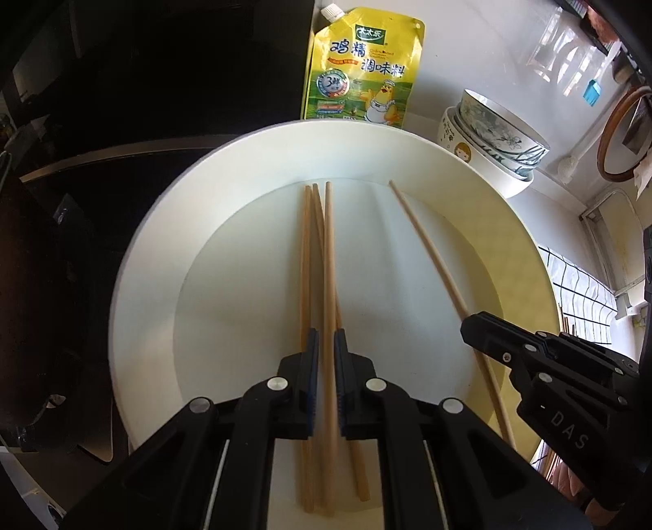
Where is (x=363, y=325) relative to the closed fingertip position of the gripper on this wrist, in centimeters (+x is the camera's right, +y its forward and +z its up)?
(2.5, 3.2, 0.0)

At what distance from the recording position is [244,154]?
0.492 feet

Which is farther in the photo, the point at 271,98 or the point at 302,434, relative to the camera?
the point at 271,98

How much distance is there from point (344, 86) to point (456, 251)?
21.5cm

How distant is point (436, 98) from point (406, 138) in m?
0.166

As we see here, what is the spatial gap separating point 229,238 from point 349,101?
0.211m

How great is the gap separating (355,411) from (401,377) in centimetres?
9.6

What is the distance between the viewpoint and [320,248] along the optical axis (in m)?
0.178

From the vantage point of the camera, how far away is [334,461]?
0.121m

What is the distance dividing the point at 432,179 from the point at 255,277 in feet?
0.545

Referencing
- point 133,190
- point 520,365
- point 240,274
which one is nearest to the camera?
point 520,365

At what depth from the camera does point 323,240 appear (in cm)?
18.0

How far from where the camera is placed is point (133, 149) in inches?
9.06

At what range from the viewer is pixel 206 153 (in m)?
0.237

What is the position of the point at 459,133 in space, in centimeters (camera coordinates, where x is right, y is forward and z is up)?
(14.0, 20.4, 14.6)

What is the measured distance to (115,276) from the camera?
16.5 centimetres

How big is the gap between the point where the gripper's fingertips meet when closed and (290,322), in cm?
3.4

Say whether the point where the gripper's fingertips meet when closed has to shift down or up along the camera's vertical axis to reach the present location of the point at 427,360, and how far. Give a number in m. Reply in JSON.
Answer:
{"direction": "down", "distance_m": 0.027}

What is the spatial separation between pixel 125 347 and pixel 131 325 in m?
0.013

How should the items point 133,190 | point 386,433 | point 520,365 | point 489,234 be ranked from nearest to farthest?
point 386,433, point 520,365, point 489,234, point 133,190

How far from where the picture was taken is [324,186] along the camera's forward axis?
20.2 cm

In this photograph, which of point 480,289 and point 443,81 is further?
point 443,81

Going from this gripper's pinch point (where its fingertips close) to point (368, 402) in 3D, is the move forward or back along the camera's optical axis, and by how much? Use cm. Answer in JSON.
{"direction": "back", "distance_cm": 5.7}

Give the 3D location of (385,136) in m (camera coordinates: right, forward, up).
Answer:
(0.048, 0.173, 0.109)

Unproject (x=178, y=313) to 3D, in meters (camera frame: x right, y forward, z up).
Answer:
(-0.099, 0.145, -0.027)

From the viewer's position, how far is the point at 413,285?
0.180m

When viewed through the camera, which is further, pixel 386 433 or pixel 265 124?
pixel 265 124
